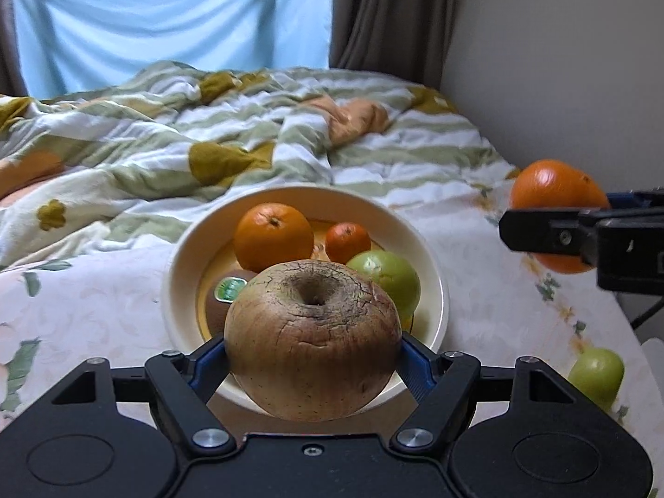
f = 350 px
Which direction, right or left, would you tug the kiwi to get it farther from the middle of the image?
Left.
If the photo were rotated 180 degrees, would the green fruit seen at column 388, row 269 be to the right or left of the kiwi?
Left.
